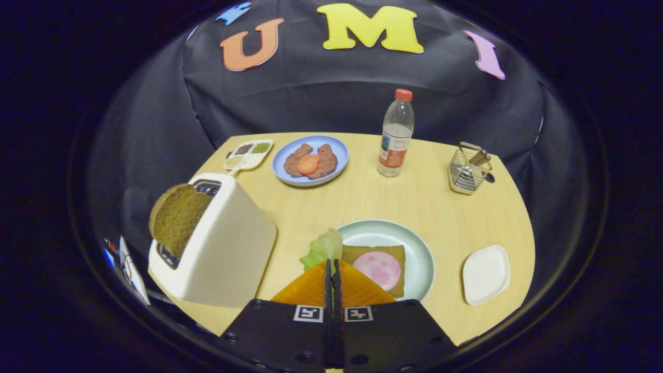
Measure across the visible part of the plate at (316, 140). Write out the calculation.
Physical size: about 21.0 cm
Opposite edges: (273, 170), (348, 151)
Size in the image = sqrt((348 - 273)^2 + (170 - 151)^2) = 77 px
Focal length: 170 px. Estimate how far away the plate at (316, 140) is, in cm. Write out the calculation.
Distance = focal length * physical size / size in the image = 170 * 21.0 / 77 = 46.4 cm
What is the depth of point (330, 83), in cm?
50.8
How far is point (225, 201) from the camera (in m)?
0.170
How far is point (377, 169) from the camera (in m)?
0.418
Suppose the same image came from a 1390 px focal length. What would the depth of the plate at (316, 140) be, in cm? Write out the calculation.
Distance = focal length * physical size / size in the image = 1390 * 21.0 / 77 = 379.1 cm
